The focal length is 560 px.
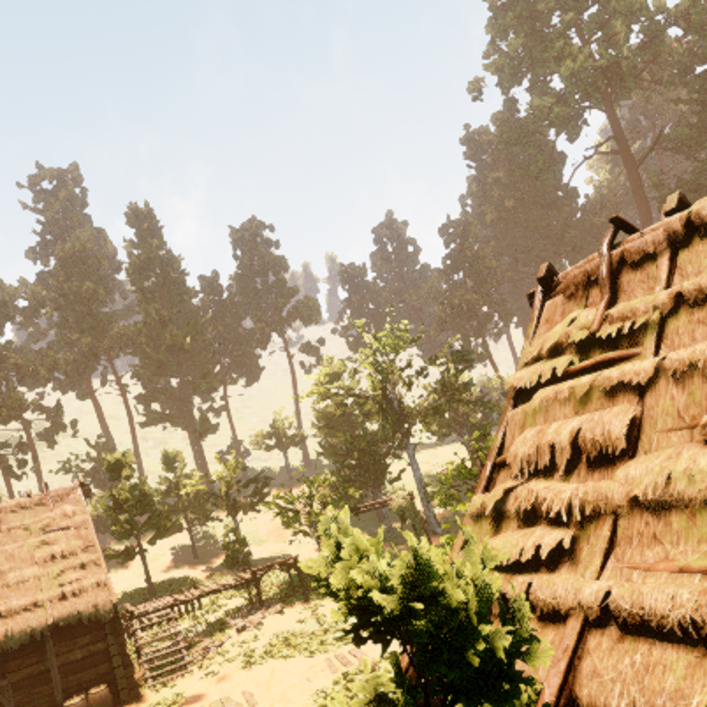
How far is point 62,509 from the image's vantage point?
20772 millimetres

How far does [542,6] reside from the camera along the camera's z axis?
54406 millimetres

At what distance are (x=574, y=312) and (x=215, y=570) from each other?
33.2 m

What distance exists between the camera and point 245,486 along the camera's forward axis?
120ft

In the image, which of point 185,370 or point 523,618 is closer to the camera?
point 523,618

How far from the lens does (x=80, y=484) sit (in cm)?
2201

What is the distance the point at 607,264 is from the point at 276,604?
2085cm

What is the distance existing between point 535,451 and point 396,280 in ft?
223

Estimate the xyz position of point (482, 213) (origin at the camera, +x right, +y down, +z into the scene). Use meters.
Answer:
(14.19, -15.69, 68.75)

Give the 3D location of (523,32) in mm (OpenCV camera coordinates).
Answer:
(15720, -30639, 59866)

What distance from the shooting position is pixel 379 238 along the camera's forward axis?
252 ft

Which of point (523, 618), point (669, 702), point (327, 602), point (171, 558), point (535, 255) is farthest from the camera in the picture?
point (535, 255)

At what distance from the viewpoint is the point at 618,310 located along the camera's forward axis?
777cm

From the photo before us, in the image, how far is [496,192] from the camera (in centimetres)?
6754

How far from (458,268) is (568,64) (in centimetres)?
2001

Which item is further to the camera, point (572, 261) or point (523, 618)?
point (572, 261)

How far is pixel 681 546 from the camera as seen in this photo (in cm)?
523

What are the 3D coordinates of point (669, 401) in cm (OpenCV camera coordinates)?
(321, 54, 634)

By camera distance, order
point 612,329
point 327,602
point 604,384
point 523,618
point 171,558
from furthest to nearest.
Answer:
point 171,558, point 327,602, point 612,329, point 604,384, point 523,618

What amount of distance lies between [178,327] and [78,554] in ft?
146

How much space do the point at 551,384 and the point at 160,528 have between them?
2864 cm

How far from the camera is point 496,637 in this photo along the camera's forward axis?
9.73 feet
